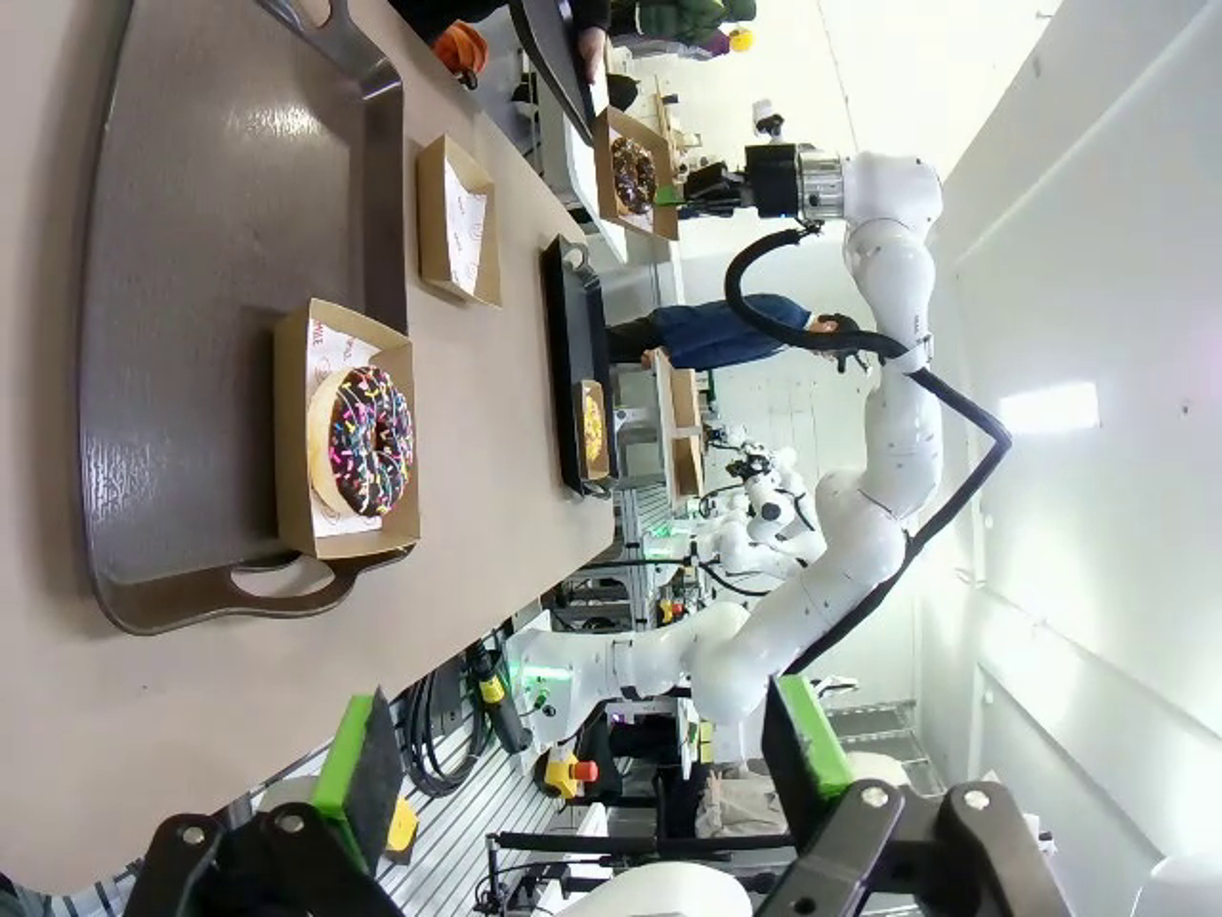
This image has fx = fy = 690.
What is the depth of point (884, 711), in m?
5.008
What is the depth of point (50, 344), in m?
0.217
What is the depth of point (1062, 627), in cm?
269.5
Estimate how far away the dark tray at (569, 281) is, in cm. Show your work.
Real size ≈ 39.5 cm
Edge pixels: (568, 242), (591, 493)
Size in pixels = √((591 - 568)² + (493 - 242)²) = 252 px
Depth = focal length · real size / size in pixels = 690 · 39.5 / 252 = 108.2 cm
